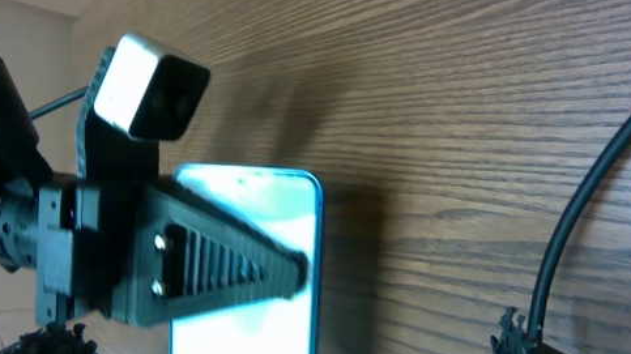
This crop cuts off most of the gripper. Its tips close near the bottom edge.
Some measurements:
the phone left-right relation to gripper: left
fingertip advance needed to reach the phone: 8 centimetres
